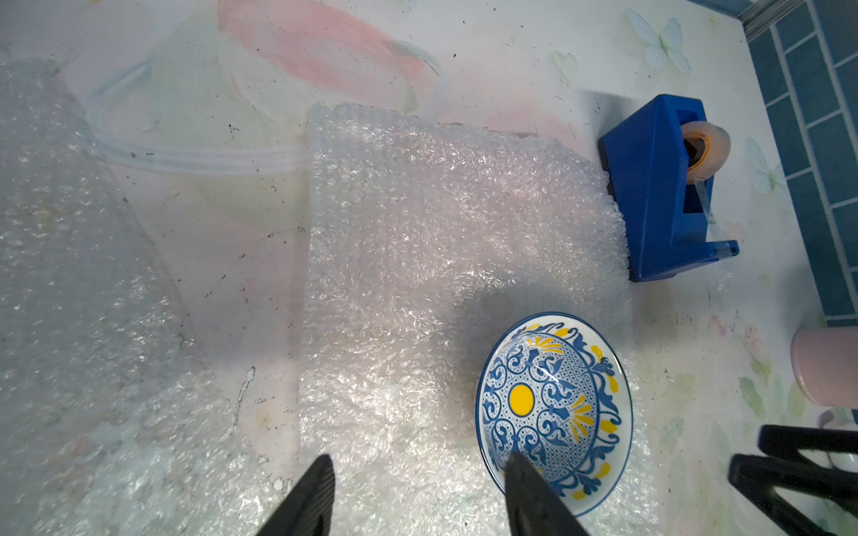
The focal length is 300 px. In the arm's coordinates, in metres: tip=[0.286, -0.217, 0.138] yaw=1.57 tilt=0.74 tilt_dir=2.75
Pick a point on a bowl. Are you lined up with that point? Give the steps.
Bowl: pixel (553, 418)
Where the gripper would land if lowered vertically: (362, 398)
Gap right in the picture ≈ 0.147 m
Gap up in the picture ≈ -0.019 m
Picture right, in the arm's axes = (cos(yaw), sin(yaw)) = (cos(1.57), sin(1.57)) = (0.001, 1.000)
Picture up, in the arm's axes = (-sin(yaw), cos(yaw)) = (-1.000, 0.001)
Move = gap right * picture right + gap up * picture up = 0.147 * (0.001, 1.000) + (-0.019) * (-1.000, 0.001) = (0.019, 0.147) m
Goal = tip + move = (0.286, -0.217) + (0.019, 0.147) = (0.305, -0.070) m
Distance to move = sqrt(0.019^2 + 0.147^2) = 0.148 m
Lined up (within 0.02 m)? 0.148 >= 0.02, so no
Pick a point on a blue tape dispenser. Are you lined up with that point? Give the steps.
Blue tape dispenser: pixel (664, 186)
Where the gripper would land if lowered vertically: (362, 398)
Gap right in the picture ≈ 0.259 m
Gap up in the picture ≈ 0.166 m
Picture right, in the arm's axes = (cos(yaw), sin(yaw)) = (cos(1.57), sin(1.57)) = (0.001, 1.000)
Picture up, in the arm's axes = (-sin(yaw), cos(yaw)) = (-1.000, 0.001)
Move = gap right * picture right + gap up * picture up = 0.259 * (0.001, 1.000) + 0.166 * (-1.000, 0.001) = (-0.166, 0.259) m
Goal = tip + move = (0.286, -0.217) + (-0.166, 0.259) = (0.120, 0.042) m
Distance to move = sqrt((-0.166)^2 + 0.259^2) = 0.308 m
Lined up (within 0.02 m)? 0.308 >= 0.02, so no
